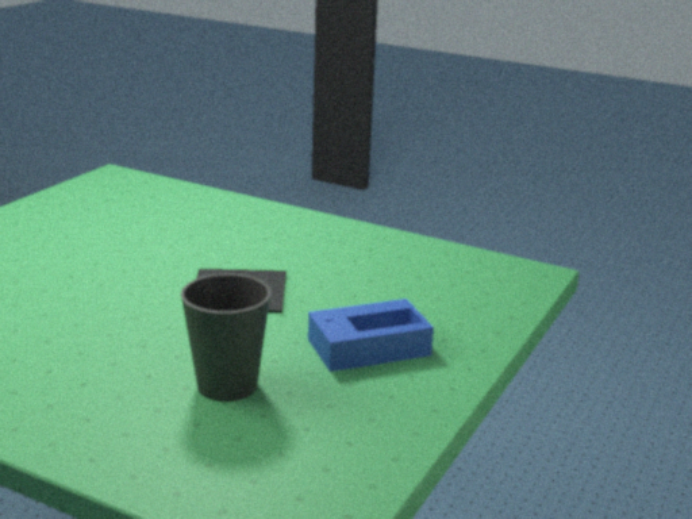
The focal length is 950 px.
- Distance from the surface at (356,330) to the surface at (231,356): 15.3 cm
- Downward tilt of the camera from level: 24 deg
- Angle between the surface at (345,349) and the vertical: 0 deg
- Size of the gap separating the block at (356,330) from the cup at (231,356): 7.1 cm
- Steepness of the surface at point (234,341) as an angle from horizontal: 83 deg
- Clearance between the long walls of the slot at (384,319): 3.5 cm
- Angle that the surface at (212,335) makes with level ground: 83 deg
